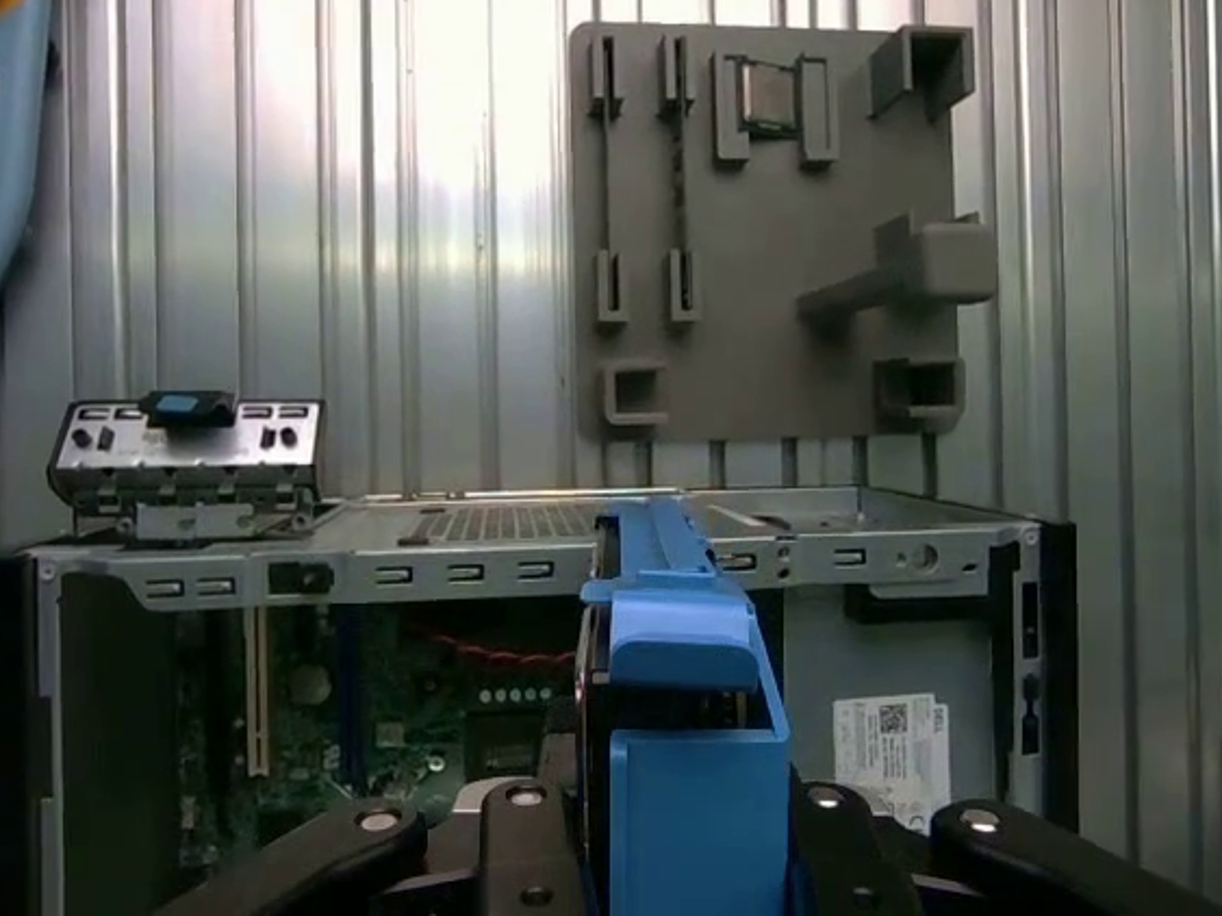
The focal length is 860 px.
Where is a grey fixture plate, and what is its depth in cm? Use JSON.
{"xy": [784, 242], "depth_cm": 45.2}
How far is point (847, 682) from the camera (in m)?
0.300
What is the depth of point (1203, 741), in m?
0.489
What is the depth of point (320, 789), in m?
0.413
